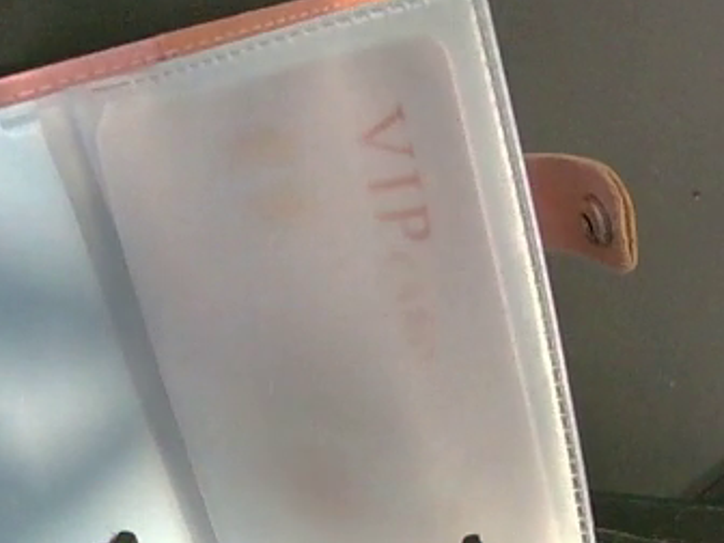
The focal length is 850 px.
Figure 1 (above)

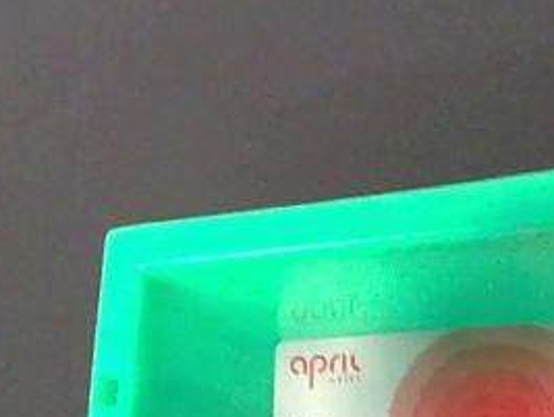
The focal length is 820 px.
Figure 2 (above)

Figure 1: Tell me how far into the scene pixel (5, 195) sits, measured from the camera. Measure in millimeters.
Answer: 105 millimeters
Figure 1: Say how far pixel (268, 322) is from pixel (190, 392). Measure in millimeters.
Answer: 19 millimeters
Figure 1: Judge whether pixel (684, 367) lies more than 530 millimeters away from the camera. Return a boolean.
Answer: false
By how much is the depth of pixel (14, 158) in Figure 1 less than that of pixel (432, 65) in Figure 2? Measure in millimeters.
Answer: 144 millimeters
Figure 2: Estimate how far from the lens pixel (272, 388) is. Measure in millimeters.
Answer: 212 millimeters
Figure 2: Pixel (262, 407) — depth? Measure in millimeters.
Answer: 205 millimeters
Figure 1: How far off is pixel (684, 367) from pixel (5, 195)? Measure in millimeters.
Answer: 227 millimeters
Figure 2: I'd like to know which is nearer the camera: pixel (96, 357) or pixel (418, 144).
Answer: pixel (96, 357)
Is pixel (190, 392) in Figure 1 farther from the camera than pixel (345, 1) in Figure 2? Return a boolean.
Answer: false
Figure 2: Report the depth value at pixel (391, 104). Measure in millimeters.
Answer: 252 millimeters
